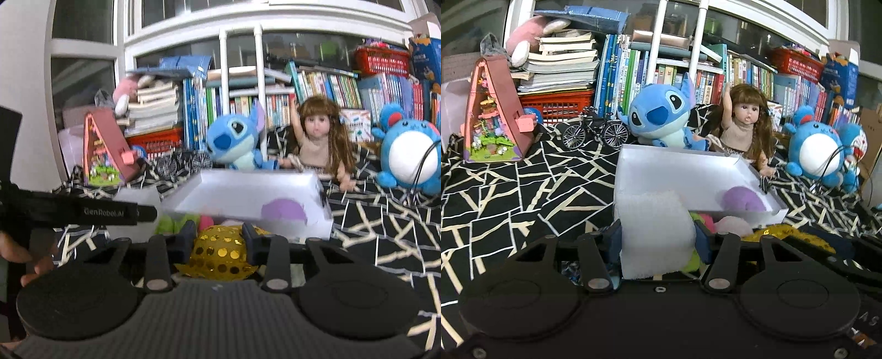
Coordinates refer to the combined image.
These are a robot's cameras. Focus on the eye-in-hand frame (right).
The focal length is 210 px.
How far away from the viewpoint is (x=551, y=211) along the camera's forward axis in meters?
0.275

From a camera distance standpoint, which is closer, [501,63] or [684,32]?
[501,63]

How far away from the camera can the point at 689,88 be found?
1.591 feet

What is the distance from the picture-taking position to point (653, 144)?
0.499 meters

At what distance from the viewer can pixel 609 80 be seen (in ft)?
1.592

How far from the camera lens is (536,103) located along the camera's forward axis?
1.480ft

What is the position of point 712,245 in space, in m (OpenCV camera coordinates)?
(0.027, 0.037, 0.101)

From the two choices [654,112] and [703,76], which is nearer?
[654,112]

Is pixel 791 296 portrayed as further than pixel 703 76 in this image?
No

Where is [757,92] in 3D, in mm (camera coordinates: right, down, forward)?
(251, -208, 456)

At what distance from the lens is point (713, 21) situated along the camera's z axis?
64.5cm

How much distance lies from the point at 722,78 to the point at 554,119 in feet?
1.581

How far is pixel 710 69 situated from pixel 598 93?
0.317 meters

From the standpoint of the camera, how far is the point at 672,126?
1.485ft

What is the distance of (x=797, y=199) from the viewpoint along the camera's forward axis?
412mm

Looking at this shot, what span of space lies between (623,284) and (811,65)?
0.892 meters

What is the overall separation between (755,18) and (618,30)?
22.33 inches

